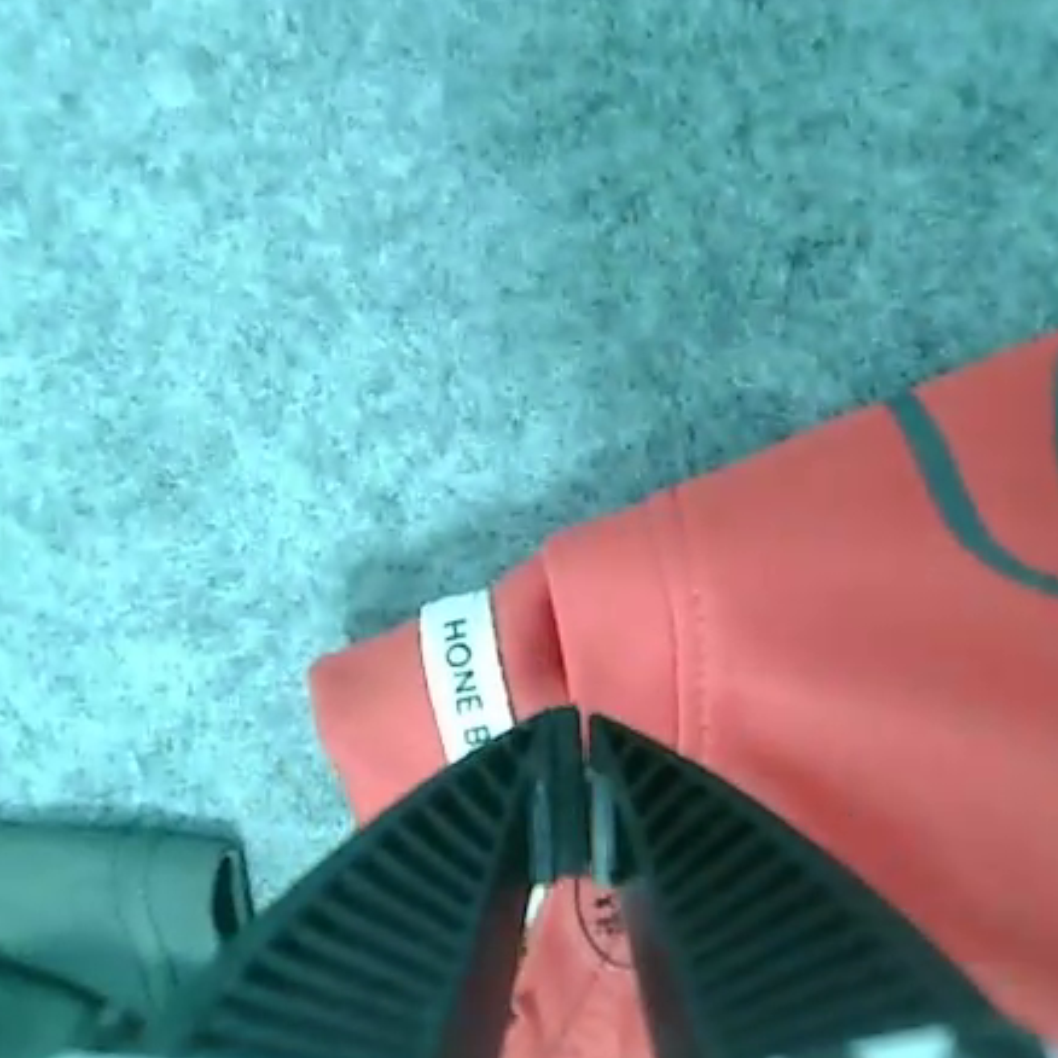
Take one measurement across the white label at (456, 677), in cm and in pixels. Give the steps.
True size ≈ 1.0 cm
Opposite edges: (428, 683), (501, 668)
Size in pixels = √((501 - 428)² + (683 - 668)²) = 75 px
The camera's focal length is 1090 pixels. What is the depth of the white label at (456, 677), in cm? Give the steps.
Depth = focal length × true size / size in pixels = 1090 × 1.0 / 75 = 14.5 cm
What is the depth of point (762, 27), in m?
0.14
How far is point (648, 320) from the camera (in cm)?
15.6
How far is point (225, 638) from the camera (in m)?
0.17
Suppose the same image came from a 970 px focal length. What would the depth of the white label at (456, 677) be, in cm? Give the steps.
Depth = focal length × true size / size in pixels = 970 × 1.0 / 75 = 12.9 cm
